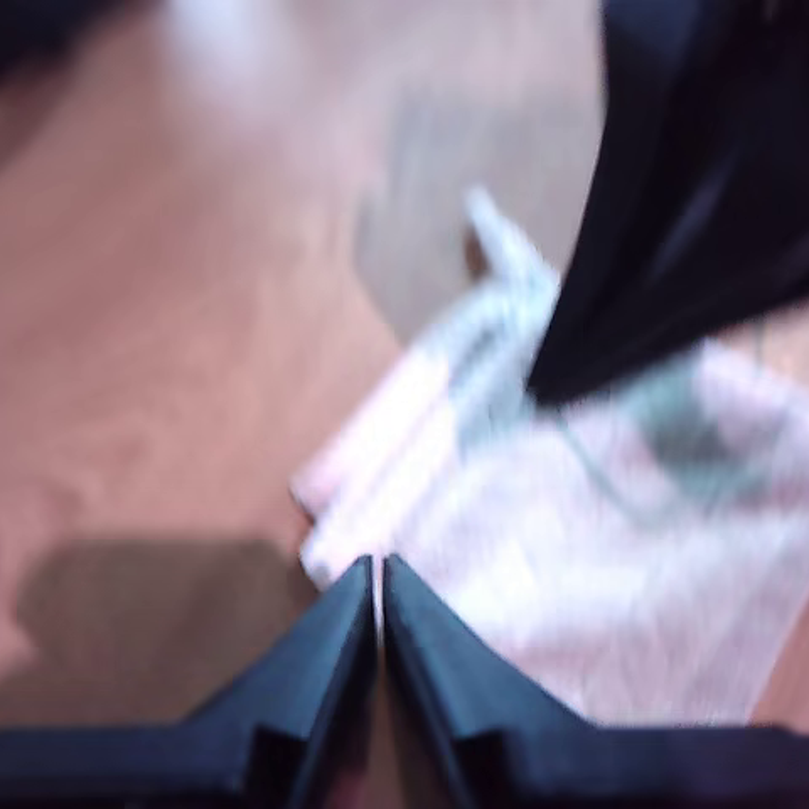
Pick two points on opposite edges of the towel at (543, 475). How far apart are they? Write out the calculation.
True span: about 15.7 cm
Edge pixels: (385, 379), (791, 626)
Span in the image = sqrt((791 - 385)^2 + (626 - 379)^2) = 475 px
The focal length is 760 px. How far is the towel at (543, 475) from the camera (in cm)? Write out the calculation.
Depth = focal length * true span / span in the image = 760 * 15.7 / 475 = 25.1 cm
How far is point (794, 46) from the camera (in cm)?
13.0
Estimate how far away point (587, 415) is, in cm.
27.8
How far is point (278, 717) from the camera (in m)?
0.081
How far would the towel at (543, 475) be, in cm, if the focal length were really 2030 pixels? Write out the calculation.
Depth = focal length * true span / span in the image = 2030 * 15.7 / 475 = 67.1 cm
